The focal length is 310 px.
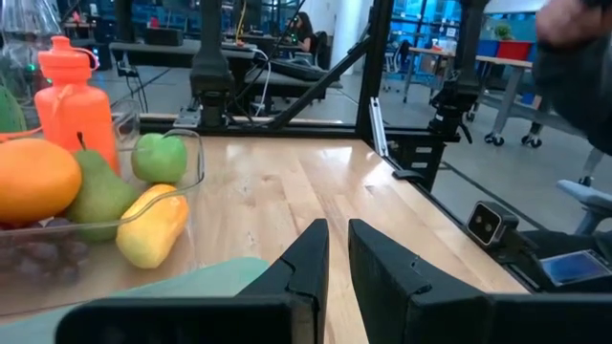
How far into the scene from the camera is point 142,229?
0.292 meters

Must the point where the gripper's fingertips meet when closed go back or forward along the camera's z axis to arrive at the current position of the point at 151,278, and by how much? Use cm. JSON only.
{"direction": "forward", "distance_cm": 19.0}

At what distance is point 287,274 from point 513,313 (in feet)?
0.139

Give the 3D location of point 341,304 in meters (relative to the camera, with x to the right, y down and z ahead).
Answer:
(0.032, 0.124, 0.297)

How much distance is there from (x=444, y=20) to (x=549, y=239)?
5581mm

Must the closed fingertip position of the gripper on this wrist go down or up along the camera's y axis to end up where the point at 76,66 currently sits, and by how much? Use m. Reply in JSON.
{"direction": "up", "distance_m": 0.146}

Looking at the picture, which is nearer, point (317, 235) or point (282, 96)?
point (317, 235)

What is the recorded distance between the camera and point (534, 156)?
3.720 m

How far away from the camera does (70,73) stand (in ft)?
1.161

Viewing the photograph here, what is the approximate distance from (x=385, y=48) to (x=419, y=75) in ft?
17.138

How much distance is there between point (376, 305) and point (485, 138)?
4.666m

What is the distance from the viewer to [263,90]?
3.618 feet

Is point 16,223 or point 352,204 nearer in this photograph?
point 16,223

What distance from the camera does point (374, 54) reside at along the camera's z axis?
70.6 cm

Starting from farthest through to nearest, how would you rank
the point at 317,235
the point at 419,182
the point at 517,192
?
the point at 517,192
the point at 419,182
the point at 317,235

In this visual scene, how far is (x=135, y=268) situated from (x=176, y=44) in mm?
990

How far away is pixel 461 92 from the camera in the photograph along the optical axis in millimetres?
772

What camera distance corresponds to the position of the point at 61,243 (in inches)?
9.87

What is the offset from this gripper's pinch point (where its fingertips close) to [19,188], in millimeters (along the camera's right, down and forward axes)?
(-222, -9, 115)

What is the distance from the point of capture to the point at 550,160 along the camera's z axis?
12.018 feet

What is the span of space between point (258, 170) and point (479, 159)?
3481mm

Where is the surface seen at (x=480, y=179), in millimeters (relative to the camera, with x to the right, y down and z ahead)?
(1615, 33, 2895)

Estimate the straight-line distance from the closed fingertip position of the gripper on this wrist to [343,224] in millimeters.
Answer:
321

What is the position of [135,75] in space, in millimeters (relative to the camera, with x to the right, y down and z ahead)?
(-615, -358, 1092)

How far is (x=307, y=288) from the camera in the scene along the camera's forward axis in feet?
0.200

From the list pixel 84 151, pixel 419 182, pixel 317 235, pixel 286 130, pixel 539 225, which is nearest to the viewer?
pixel 317 235
